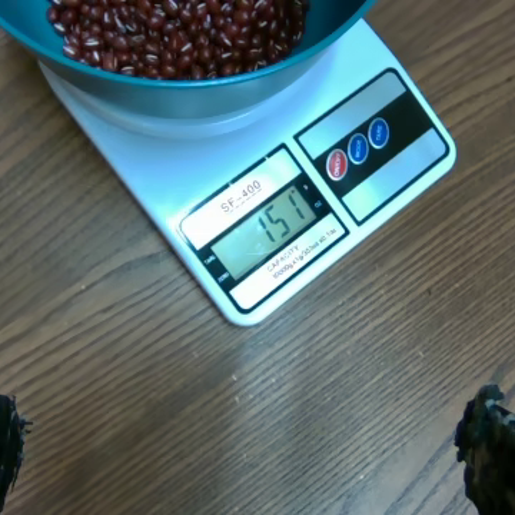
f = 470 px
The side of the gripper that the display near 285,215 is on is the right.
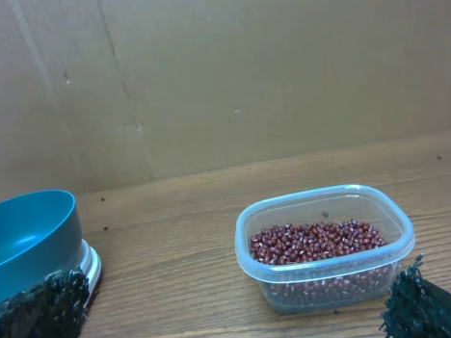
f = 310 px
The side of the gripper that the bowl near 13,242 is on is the left.
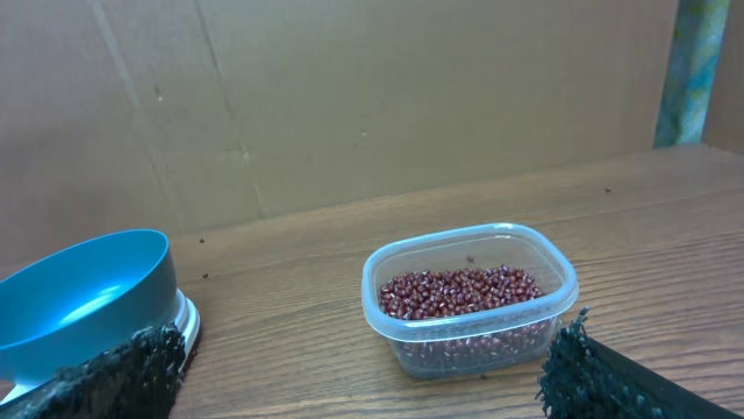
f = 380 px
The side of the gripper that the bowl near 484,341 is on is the right.
